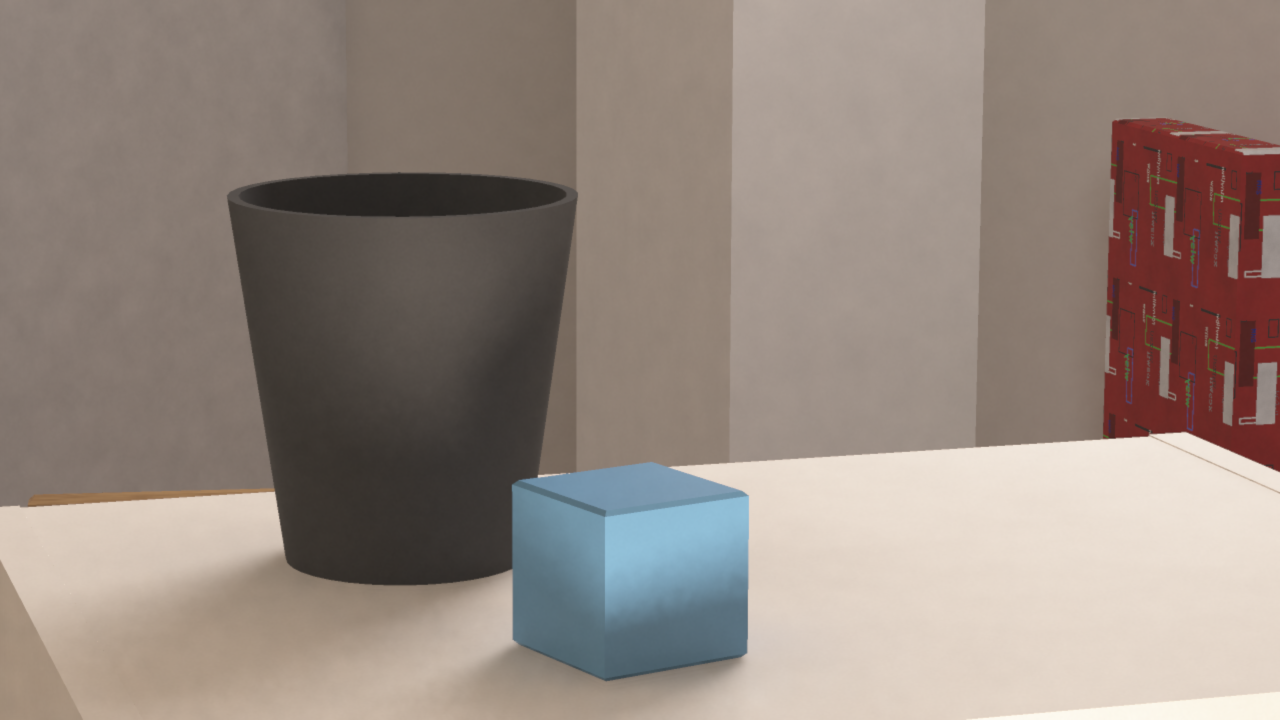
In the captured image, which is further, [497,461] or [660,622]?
[497,461]

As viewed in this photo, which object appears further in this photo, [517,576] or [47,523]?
[47,523]

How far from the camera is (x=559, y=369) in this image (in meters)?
4.818

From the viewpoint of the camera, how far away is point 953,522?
930mm

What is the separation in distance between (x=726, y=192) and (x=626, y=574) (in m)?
2.593

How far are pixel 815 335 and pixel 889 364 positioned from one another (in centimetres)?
8.8

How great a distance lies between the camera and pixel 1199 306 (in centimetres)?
378.0

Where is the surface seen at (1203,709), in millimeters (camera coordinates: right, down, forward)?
(128, 80, 758)

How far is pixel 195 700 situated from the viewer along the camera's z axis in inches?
29.65

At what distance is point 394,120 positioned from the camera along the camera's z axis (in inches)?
194.63

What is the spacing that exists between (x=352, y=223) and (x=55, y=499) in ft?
6.544

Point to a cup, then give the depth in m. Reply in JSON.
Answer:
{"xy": [402, 362], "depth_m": 0.838}

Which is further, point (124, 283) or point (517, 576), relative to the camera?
point (124, 283)

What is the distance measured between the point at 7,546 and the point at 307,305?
0.121 m

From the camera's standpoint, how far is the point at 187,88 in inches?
186.09

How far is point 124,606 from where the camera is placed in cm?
83.5

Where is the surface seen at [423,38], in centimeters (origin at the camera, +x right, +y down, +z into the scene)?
(-31.8, -47.2, 488.6)

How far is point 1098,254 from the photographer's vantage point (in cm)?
424.8
